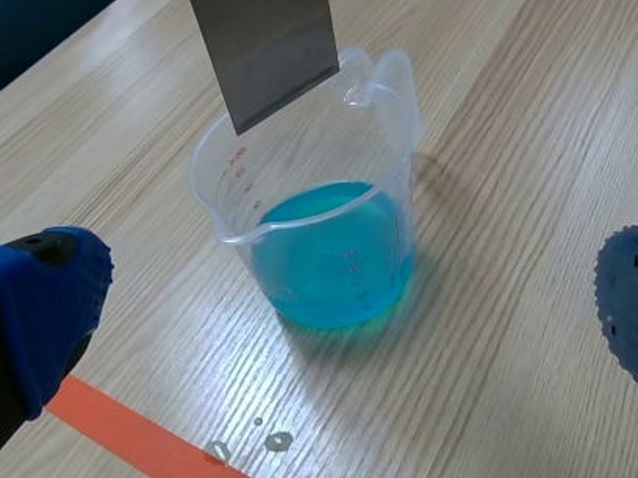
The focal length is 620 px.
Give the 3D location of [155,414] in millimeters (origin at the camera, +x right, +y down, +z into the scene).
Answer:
(-75, 81, 283)

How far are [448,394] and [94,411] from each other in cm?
16.5

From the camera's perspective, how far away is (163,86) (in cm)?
48.2

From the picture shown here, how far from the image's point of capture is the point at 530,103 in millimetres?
366

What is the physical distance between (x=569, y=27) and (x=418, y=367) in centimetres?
27.2

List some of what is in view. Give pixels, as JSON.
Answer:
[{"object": "beaker", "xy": [324, 231]}]

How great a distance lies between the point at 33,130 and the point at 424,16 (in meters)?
0.319

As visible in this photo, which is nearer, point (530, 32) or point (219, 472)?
point (219, 472)

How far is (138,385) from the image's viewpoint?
29.6 cm

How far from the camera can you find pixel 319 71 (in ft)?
0.702

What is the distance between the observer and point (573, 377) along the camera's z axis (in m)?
0.250

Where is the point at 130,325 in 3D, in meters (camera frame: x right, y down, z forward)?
(-0.099, 0.046, 0.323)

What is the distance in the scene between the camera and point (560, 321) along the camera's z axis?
0.267m

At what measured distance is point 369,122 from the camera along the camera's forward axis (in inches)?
11.41

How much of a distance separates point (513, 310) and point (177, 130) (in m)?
0.269

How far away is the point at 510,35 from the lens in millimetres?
418

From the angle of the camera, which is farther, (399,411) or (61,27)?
(61,27)

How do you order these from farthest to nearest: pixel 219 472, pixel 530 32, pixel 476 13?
pixel 476 13 → pixel 530 32 → pixel 219 472
